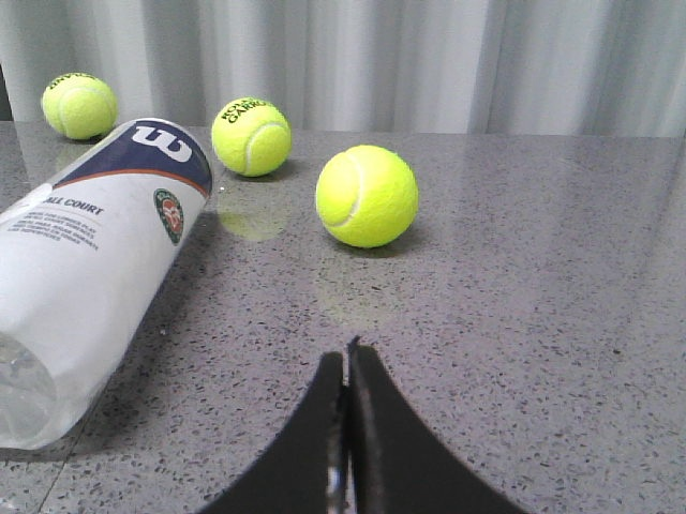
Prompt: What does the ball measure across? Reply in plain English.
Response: I'd put it at 6.6cm.

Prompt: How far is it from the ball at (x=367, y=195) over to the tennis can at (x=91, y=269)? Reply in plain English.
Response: Around 16.4cm.

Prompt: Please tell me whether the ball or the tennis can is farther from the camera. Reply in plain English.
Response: I'd go with the ball.

